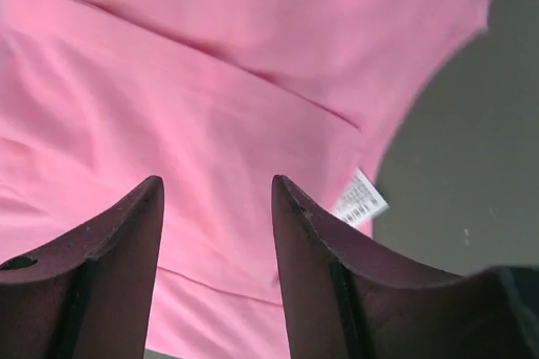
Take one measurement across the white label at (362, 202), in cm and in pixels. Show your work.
Real size: about 2.1 cm
Opposite edges: (345, 191), (380, 214)
Size in the image = sqrt((380 - 345)^2 + (214 - 191)^2) = 42 px
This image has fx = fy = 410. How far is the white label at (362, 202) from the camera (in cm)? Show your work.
Depth = focal length * real size / size in the image = 410 * 2.1 / 42 = 20.5 cm
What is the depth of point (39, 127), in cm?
21.6
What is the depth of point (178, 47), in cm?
19.1
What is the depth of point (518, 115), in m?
0.178
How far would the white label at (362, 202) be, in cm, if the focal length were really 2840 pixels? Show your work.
Depth = focal length * real size / size in the image = 2840 * 2.1 / 42 = 142.0 cm
